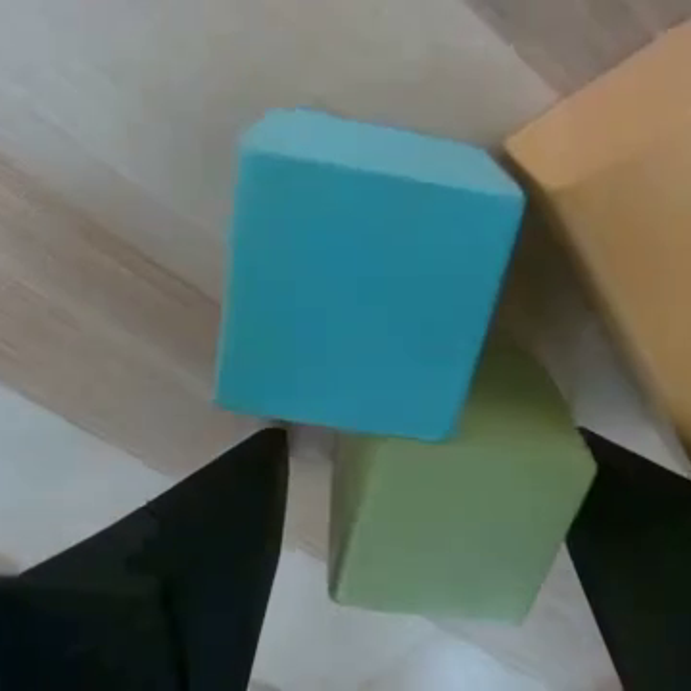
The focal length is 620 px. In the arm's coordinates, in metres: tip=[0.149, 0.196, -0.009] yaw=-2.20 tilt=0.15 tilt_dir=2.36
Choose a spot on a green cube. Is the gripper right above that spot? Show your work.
Green cube: at (457, 503)
Spot straight below the gripper: (426, 454)
Offset right in the picture ≈ 0.002 m
Offset up in the picture ≈ 0.013 m, ignoring height (the point only appears below the landing spot because of the viewpoint)
Picture right, in the arm's axes = (cos(yaw), sin(yaw)) = (cos(-2.20), sin(-2.20)) = (-0.589, -0.808)
Picture up, in the arm's axes = (-sin(yaw), cos(yaw)) = (0.808, -0.589)
Move = offset right × picture right + offset up × picture up = 0.002 × (-0.589, -0.808) + 0.013 × (0.808, -0.589) = (0.009, -0.009) m
Goal = tip + move = (0.149, 0.196) + (0.009, -0.009) = (0.158, 0.187) m
Distance to move = √(0.009² + (-0.009)²) = 0.013 m
Lined up (within 0.02 m)? 0.013 < 0.02, so yes
